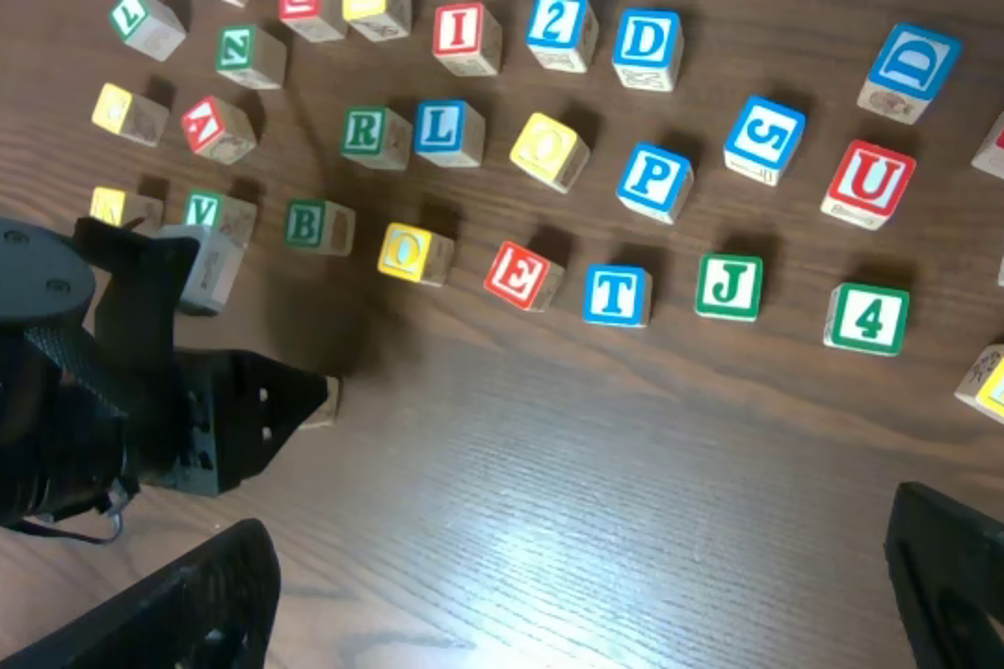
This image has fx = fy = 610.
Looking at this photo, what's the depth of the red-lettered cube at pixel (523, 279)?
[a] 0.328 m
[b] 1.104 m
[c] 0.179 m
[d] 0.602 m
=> a
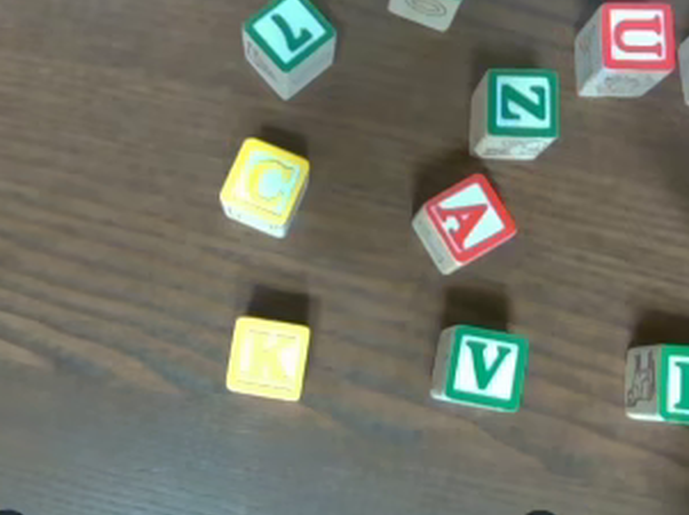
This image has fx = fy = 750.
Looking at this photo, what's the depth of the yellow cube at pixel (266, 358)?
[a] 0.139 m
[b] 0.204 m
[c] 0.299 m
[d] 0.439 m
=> c
